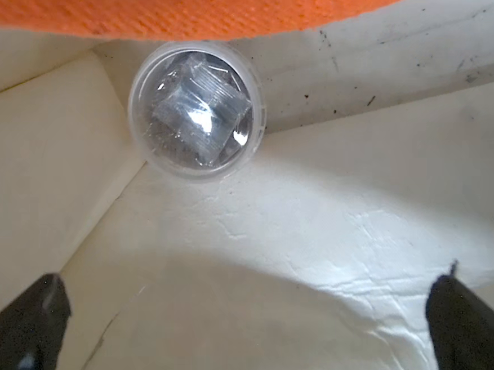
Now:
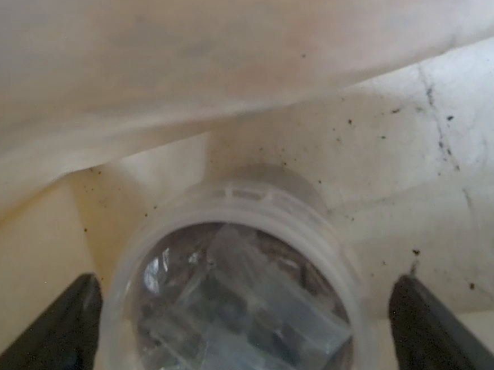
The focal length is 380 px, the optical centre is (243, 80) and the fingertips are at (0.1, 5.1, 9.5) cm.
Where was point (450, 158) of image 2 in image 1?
[325, 40]
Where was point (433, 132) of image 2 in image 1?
[316, 24]
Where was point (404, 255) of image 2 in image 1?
[300, 99]
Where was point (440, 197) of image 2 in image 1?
[320, 63]
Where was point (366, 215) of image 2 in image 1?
[279, 77]
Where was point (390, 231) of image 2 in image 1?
[293, 85]
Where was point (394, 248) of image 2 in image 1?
[294, 95]
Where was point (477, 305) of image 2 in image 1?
[334, 118]
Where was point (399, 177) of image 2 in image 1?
[297, 52]
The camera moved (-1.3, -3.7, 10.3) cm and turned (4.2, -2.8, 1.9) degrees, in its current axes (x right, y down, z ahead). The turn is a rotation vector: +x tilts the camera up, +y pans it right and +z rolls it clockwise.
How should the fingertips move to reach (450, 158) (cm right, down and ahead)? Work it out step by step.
In image 1: (325, 40)
Lens distortion: small
Without the rotation = (325, 40) rotated by (-4.2, 2.8, -1.9) degrees = (343, 65)
Shift in x = 343 − 450 = -107 px
Pixels from centre = 343 − 243 = 100 px
Depth = (focal length × move right − pixels from centre × move ahead) ÷ shift = (380 × (-1.3) − 100 × 10.3) ÷ (-107) = (-494 − 1030) ÷ (-107) = -1524 ÷ (-107) = 14.2 cm
Right of the camera ≈ 7.8 cm
Down from the camera ≈ 2.7 cm
Offset = (right, down, depth) − fingertips = (7.8, 2.7, 14.2) − (0.1, 5.1, 9.5) = (7.7, -2.4, 4.7) cm
Between the fingers? no
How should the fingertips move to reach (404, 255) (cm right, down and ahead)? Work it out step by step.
In image 1: (300, 99)
Lens distortion: small
Without the rotation = (300, 99) rotated by (-4.2, 2.8, -1.9) degrees = (321, 125)
Shift in y = 125 − 255 = -130 px
Pixels from centre = 125 − 80 = 45 px
Depth = (focal length × move down − pixels from centre × move ahead) ÷ shift = (380 × (-3.7) − 45 × 10.3) ÷ (-130) = (-1406 − 463.5) ÷ (-130) = -1869.5 ÷ (-130) = 14.4 cm
Right of the camera ≈ 6.1 cm
Down from the camera ≈ 6.2 cm
Offset = (right, down, depth) − fingertips = (6.1, 6.2, 14.4) − (0.1, 5.1, 9.5) = (6.0, 1.1, 4.9) cm
Between the fingers? no
